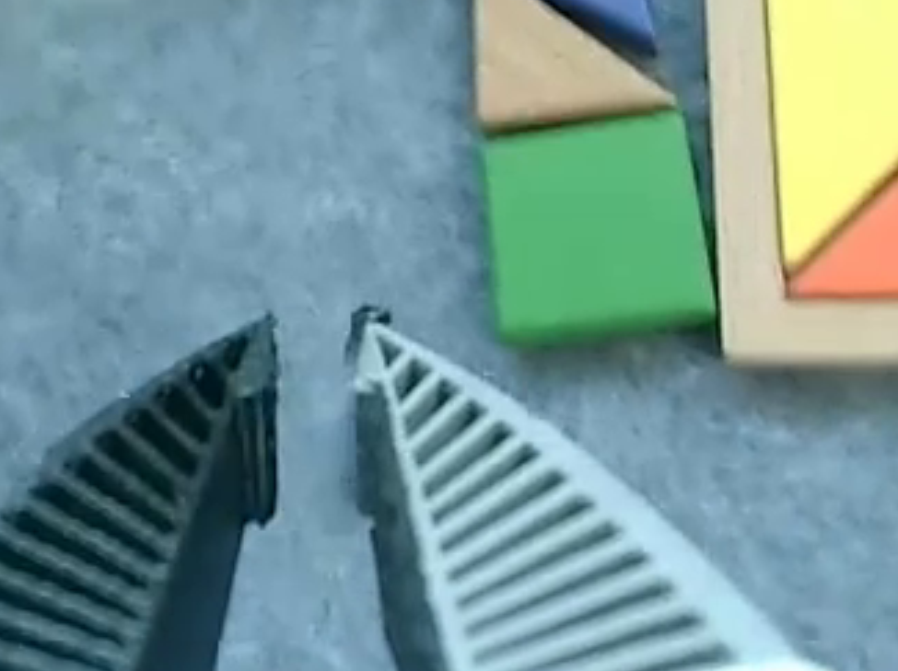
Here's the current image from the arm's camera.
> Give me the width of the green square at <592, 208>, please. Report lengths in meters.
My estimate is 0.034 meters.
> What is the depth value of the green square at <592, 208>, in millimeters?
Its depth is about 206 millimeters.
